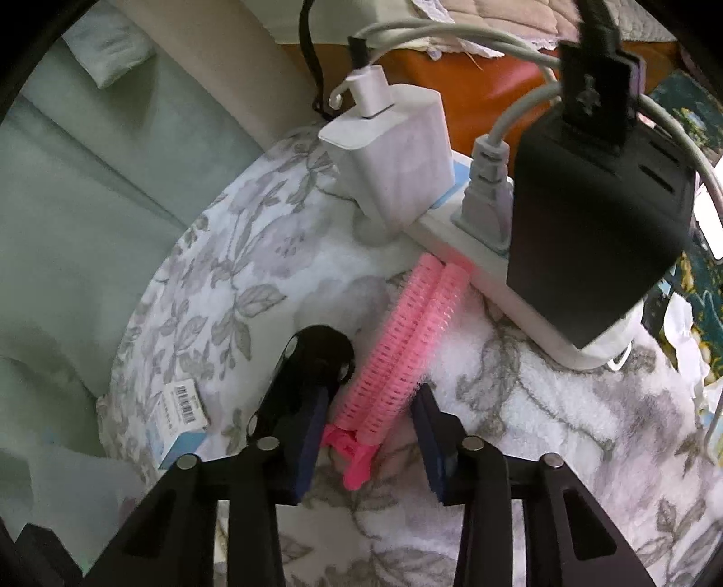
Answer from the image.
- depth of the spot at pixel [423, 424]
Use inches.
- The camera is 3.7 inches from the spot at pixel [423, 424].
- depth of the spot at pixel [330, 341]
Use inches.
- The camera is 5.1 inches from the spot at pixel [330, 341].
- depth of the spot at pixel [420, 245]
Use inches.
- The camera is 5.7 inches from the spot at pixel [420, 245].
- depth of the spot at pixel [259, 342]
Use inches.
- The camera is 6.9 inches from the spot at pixel [259, 342].
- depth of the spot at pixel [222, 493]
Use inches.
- The camera is 2.4 inches from the spot at pixel [222, 493].
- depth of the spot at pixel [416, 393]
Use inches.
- The camera is 4.4 inches from the spot at pixel [416, 393].
